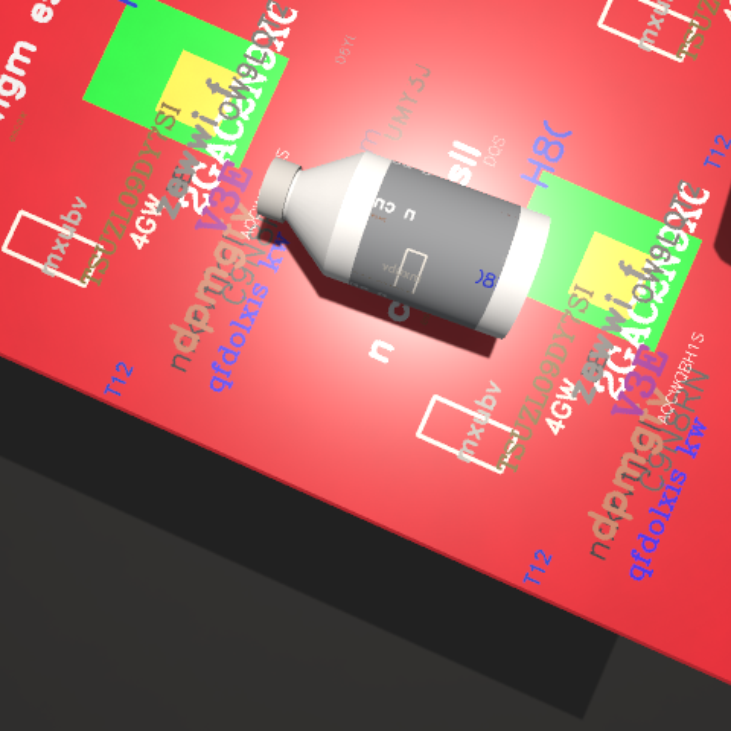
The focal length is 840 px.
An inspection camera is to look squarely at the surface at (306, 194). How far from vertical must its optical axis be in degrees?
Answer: 36 degrees
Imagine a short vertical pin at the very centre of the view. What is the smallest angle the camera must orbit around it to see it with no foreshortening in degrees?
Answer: 87 degrees
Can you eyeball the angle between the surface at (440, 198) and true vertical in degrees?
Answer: 59 degrees
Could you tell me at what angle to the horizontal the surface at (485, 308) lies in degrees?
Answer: 49 degrees
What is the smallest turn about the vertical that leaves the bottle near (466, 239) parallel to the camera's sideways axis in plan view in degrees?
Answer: 20 degrees
